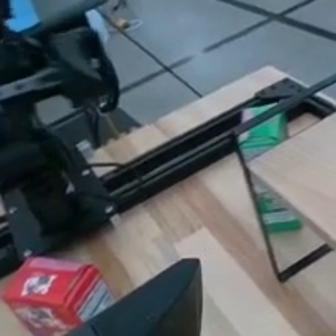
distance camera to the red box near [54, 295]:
0.42 m.
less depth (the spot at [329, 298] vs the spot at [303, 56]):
The spot at [329, 298].
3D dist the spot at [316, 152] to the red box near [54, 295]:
0.24 m.
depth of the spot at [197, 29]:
3.62 m.
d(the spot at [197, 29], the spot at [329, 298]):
3.33 m.
